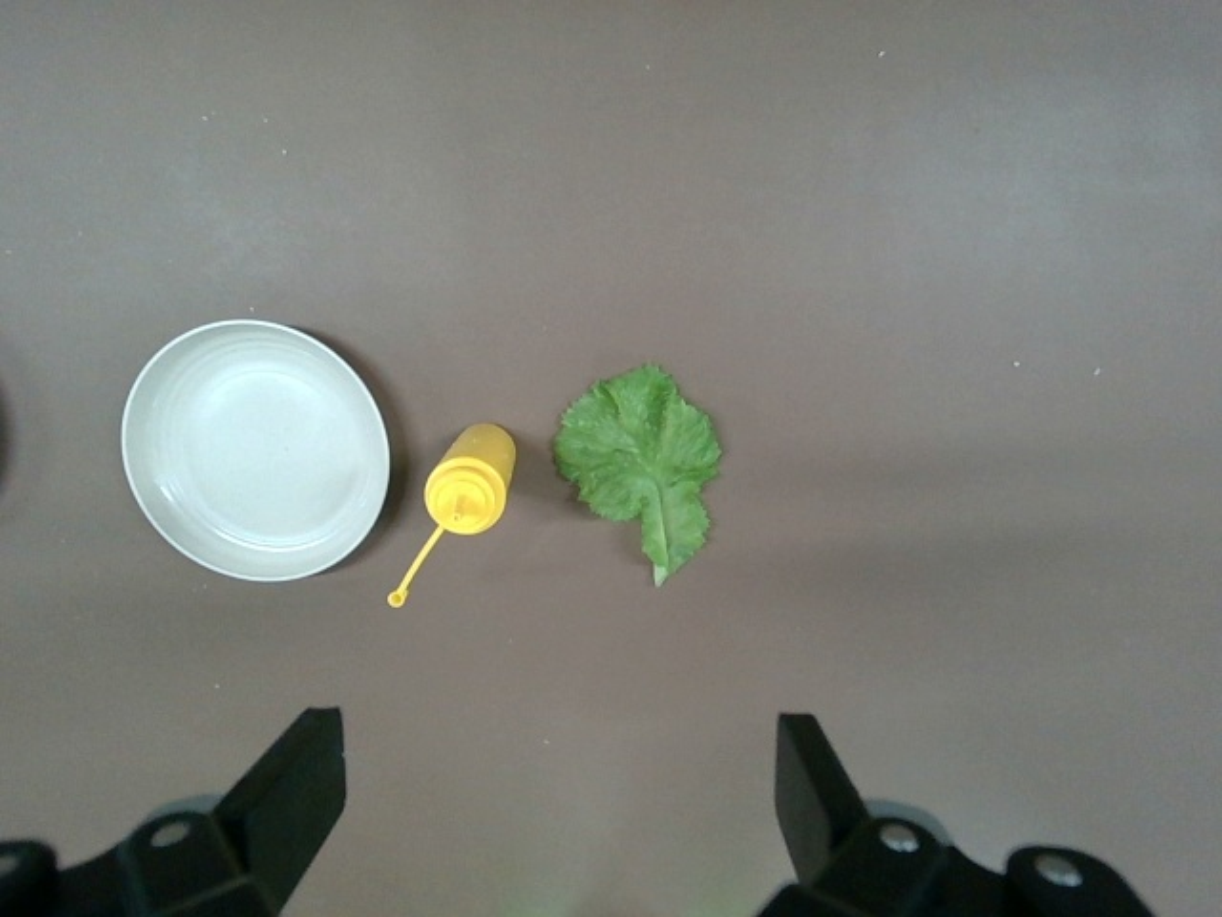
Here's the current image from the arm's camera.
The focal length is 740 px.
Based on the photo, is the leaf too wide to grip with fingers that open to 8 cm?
yes

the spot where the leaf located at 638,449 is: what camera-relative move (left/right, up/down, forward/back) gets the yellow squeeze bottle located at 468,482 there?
10.2 cm to the right, 2.1 cm up, 11.7 cm forward

